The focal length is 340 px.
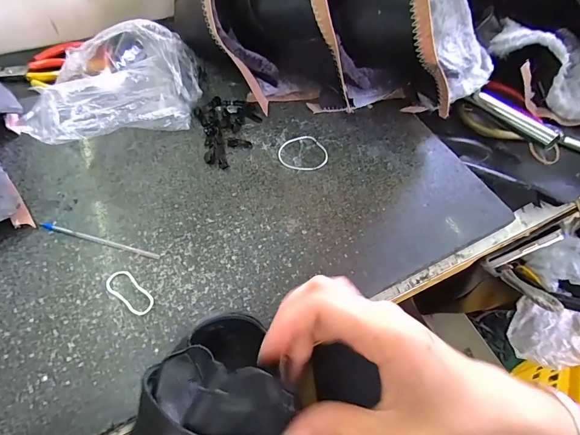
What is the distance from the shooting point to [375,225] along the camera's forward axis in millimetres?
354

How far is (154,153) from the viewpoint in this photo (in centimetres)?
38.5

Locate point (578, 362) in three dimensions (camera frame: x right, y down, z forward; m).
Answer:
(0.332, 0.168, 0.409)

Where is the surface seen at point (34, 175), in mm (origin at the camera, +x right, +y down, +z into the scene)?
(-276, -45, 359)

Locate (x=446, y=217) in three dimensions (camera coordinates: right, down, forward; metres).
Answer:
(0.163, 0.000, 0.366)

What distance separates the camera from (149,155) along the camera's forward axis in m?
0.383

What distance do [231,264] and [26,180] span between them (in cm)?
24.3

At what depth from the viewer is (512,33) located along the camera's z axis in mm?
489

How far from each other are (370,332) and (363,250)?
18.1 cm

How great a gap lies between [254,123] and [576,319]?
1.447ft

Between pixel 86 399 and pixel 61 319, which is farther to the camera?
pixel 61 319

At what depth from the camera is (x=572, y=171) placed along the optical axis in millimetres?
432

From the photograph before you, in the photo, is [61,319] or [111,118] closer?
[61,319]

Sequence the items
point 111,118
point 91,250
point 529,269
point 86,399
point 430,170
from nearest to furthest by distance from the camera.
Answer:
point 86,399 < point 91,250 < point 111,118 < point 430,170 < point 529,269

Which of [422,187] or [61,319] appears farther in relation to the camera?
[422,187]

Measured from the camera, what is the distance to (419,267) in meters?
0.337

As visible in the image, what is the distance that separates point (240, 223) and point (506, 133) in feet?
1.144

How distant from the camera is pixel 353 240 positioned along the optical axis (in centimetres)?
34.2

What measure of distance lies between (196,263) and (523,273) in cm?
42.0

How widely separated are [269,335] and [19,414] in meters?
0.216

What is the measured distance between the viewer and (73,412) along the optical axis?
9.80 inches

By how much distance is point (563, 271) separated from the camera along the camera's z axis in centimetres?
44.2

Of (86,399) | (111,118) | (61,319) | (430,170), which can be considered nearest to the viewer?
(86,399)
